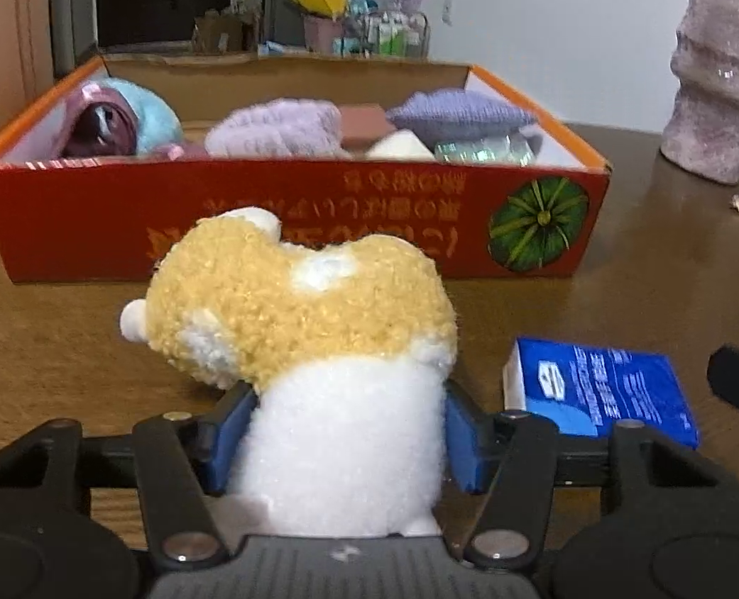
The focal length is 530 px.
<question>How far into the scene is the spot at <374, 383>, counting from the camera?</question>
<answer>5.0 inches</answer>
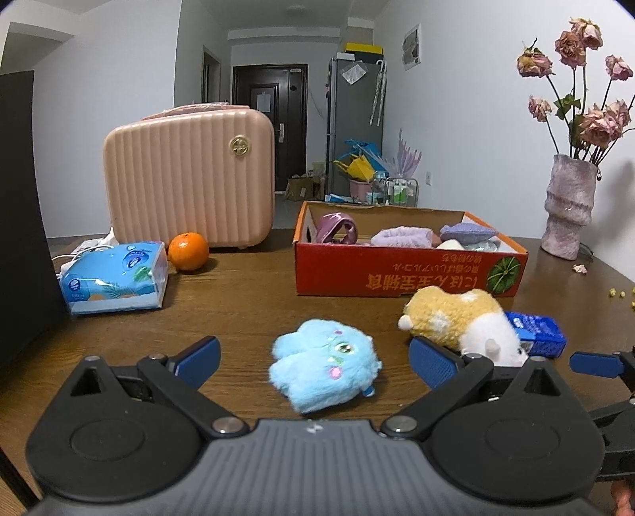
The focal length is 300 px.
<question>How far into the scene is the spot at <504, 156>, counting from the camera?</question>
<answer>40.0 inches</answer>
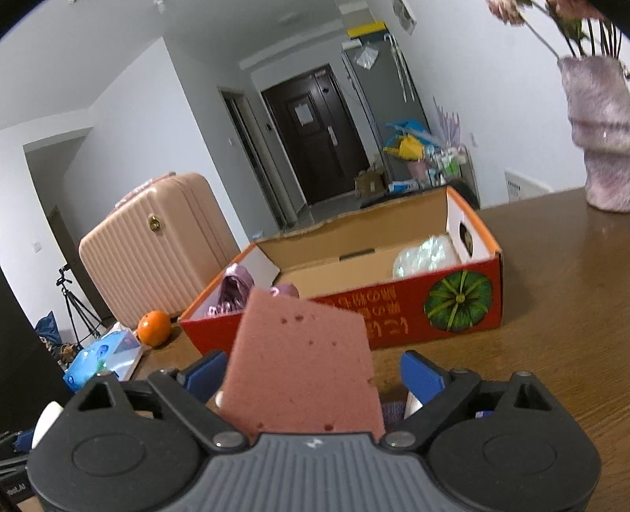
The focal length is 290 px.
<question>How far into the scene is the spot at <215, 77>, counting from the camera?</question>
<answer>106.9 inches</answer>
